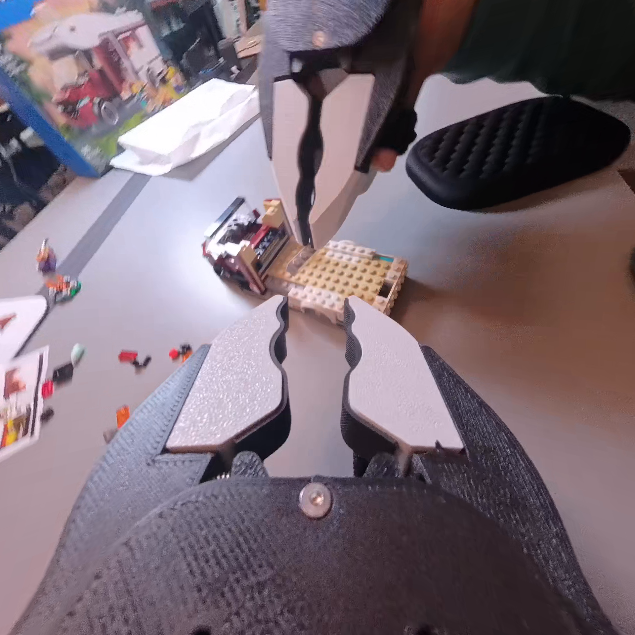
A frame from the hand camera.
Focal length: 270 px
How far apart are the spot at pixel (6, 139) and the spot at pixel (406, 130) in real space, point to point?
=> 2283 mm.
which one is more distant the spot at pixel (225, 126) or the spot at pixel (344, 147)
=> The spot at pixel (225, 126).
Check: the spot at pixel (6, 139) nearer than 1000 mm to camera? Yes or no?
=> No.
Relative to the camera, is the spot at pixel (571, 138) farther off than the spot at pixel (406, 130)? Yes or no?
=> Yes.
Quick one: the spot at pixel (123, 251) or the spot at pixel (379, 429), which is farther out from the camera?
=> The spot at pixel (123, 251).
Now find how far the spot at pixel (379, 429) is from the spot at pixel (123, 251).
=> 386 mm.
